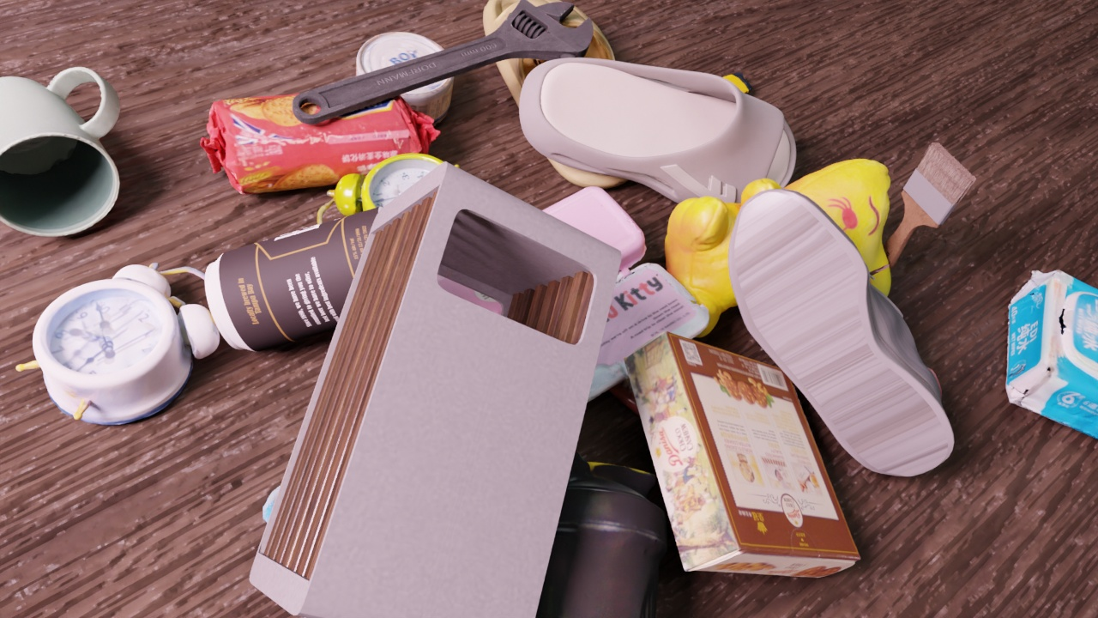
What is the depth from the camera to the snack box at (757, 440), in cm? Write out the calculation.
Opposite edges: (696, 340), (773, 574)
Actual size parallel to the image plane ≈ 16.2 cm
Apparent size = √((773 - 696)² + (574 - 340)²) = 246 px
Focal length ≈ 790 px
Depth = focal length · actual size / apparent size = 790 · 16.2 / 246 = 52.0 cm
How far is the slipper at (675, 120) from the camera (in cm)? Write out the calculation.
Opposite edges: (518, 115), (797, 151)
Actual size parallel to the image plane ≈ 23.3 cm
Apparent size = √((797 - 518)² + (151 - 115)²) = 281 px
Depth = focal length · actual size / apparent size = 790 · 23.3 / 281 = 65.5 cm
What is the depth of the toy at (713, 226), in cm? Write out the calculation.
Opposite edges: (665, 265), (888, 215)
Actual size parallel to the image plane ≈ 18.4 cm
Apparent size = √((888 - 665)² + (265 - 215)²) = 229 px
Depth = focal length · actual size / apparent size = 790 · 18.4 / 229 = 63.5 cm
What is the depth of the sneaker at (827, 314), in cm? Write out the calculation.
Opposite edges: (743, 204), (928, 472)
Actual size parallel to the image plane ≈ 24.0 cm
Apparent size = √((928 - 743)² + (472 - 204)²) = 326 px
Depth = focal length · actual size / apparent size = 790 · 24.0 / 326 = 58.2 cm
